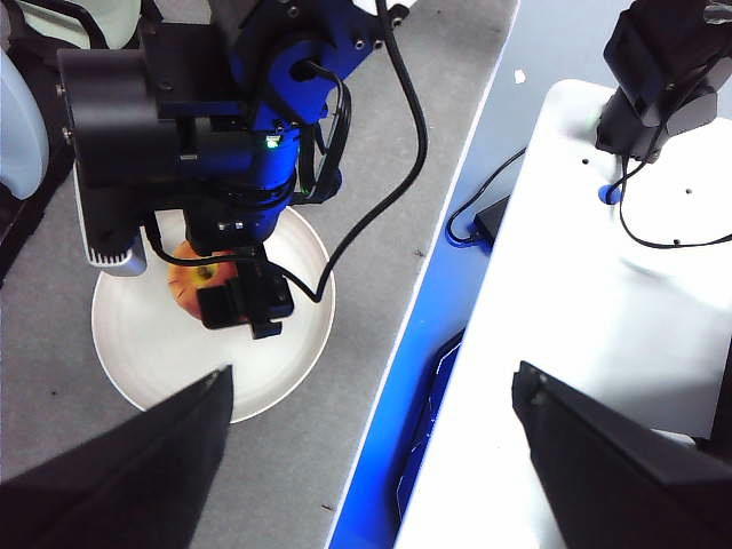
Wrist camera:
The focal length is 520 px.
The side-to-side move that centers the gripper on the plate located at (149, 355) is 186 mm to the left.
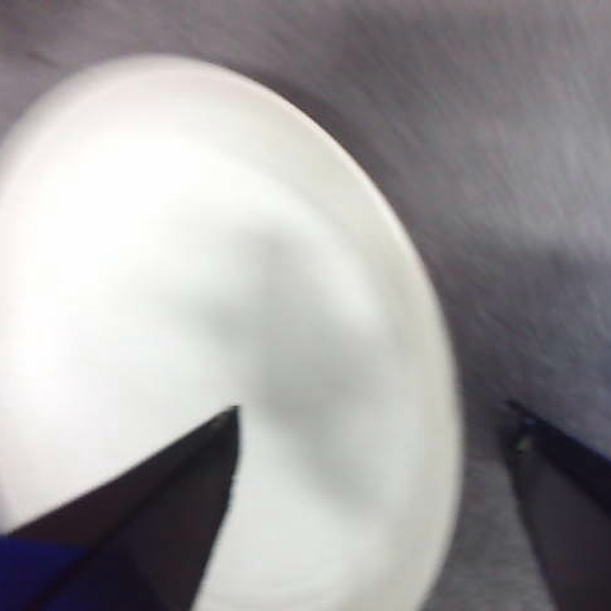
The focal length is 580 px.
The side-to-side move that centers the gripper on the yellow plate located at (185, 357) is 67 mm to the left.
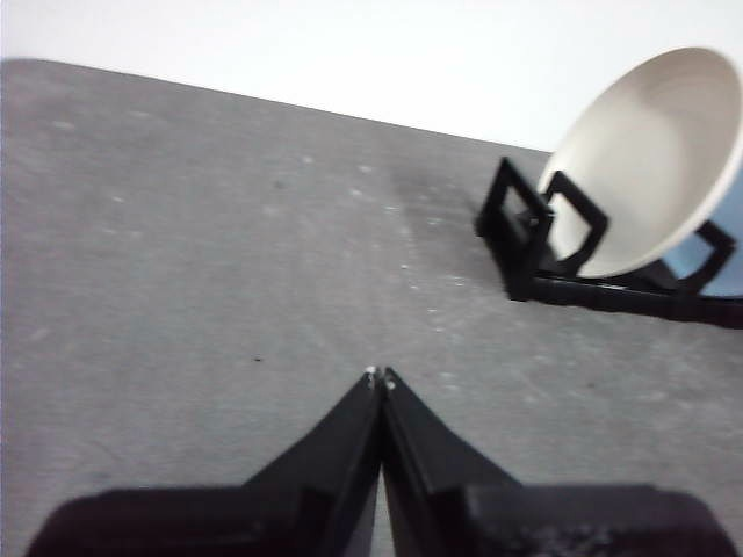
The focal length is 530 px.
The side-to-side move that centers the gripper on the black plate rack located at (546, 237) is 129 mm to the right.
